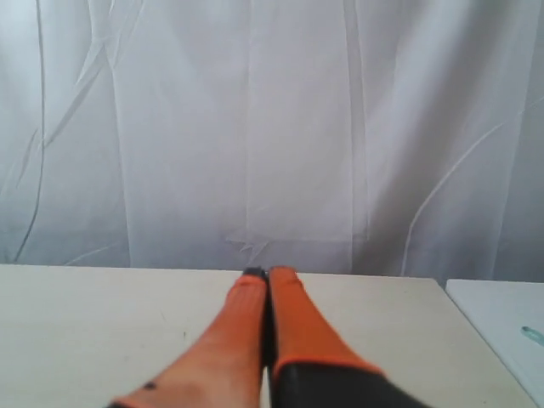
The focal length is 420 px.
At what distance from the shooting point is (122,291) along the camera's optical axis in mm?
710

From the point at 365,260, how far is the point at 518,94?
43.5 centimetres

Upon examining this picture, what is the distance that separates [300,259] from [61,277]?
18.29 inches

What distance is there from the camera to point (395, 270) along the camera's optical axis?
91.8 cm

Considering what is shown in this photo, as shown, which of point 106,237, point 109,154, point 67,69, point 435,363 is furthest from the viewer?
point 106,237

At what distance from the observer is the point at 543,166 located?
82.8cm

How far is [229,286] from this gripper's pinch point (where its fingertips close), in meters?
0.646

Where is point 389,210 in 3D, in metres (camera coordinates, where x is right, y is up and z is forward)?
(0.246, -0.049, 0.871)

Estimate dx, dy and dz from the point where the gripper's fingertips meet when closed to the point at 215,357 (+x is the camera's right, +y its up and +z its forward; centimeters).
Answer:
(-0.9, 0.3, -4.8)

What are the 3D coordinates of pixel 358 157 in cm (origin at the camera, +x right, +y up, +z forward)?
(17.3, 5.8, 83.2)

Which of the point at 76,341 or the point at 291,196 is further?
the point at 291,196

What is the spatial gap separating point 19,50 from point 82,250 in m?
0.415

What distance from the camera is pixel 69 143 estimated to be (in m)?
0.827

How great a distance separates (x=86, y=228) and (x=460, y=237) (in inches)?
31.13

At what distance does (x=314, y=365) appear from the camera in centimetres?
7.1

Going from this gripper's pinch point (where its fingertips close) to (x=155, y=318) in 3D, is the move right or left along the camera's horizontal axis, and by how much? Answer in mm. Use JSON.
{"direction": "left", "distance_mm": 176}

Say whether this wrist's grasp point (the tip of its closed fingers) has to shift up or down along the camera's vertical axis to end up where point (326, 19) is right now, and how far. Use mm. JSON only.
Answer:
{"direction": "up", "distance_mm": 325}

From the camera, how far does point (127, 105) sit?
31.48 inches

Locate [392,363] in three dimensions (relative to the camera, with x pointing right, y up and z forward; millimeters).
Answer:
(165, -240, 575)

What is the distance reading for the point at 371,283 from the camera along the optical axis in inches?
30.57

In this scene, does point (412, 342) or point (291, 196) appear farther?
point (291, 196)

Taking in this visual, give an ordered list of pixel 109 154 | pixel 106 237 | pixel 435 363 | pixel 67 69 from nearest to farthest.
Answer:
pixel 435 363 → pixel 67 69 → pixel 109 154 → pixel 106 237

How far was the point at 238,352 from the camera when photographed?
0.074 m

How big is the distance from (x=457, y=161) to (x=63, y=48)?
30.31 inches

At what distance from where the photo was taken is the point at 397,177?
2.771 feet

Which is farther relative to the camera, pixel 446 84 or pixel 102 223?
pixel 102 223

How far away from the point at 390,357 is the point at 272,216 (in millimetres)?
379
